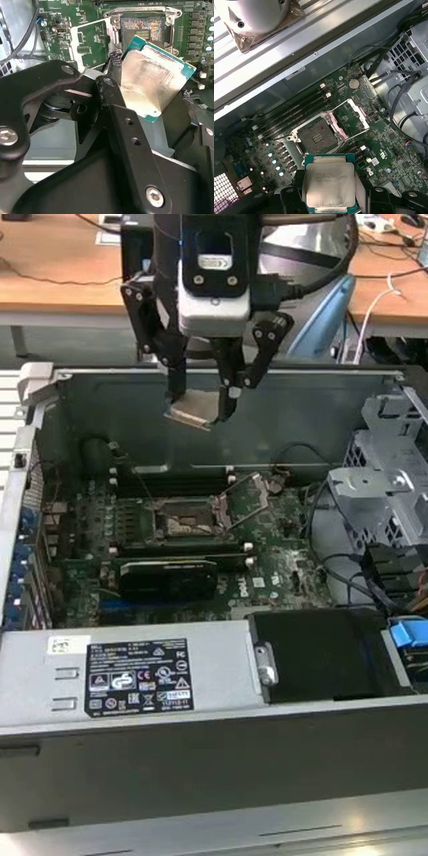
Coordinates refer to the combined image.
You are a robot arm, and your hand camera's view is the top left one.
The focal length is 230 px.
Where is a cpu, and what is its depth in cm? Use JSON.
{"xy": [152, 85], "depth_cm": 14.6}
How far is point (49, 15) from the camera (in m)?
0.304
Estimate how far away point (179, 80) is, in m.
0.144
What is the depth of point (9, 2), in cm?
30.8
